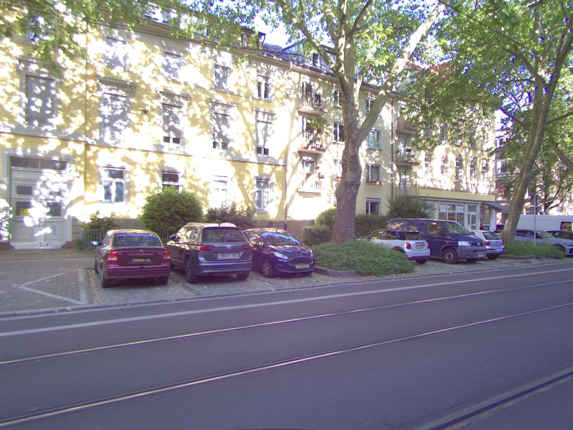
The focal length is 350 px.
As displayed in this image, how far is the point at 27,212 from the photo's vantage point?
16.7 metres

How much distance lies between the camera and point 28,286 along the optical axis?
841 centimetres

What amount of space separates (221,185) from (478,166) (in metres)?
29.5

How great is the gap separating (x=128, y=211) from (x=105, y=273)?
39.7 ft

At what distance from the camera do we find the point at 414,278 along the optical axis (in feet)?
35.2

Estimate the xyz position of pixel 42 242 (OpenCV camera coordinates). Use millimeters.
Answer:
(-12031, 1306, 16988)

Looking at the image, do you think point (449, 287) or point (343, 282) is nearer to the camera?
point (449, 287)

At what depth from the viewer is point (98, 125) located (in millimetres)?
18692

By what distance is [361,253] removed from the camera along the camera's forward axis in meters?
12.6

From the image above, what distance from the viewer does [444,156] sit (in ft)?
115

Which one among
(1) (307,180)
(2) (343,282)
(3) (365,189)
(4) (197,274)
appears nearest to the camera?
(2) (343,282)

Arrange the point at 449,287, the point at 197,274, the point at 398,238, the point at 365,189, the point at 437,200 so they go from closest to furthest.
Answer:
the point at 449,287, the point at 197,274, the point at 398,238, the point at 365,189, the point at 437,200

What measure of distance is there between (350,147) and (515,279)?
264 inches

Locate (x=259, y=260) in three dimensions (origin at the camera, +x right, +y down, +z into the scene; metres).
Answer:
(-0.79, 1.27, 10.15)

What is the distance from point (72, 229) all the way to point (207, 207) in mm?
6793

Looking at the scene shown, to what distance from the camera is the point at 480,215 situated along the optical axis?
3887 centimetres

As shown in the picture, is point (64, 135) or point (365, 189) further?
point (365, 189)

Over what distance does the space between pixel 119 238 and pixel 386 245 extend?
30.5 ft

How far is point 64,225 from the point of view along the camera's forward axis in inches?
682

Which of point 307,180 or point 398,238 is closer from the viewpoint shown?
point 398,238

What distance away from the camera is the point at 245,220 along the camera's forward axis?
64.3ft

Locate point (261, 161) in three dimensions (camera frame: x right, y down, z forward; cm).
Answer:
(-167, -348, 2410)

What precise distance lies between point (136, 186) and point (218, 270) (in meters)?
12.5
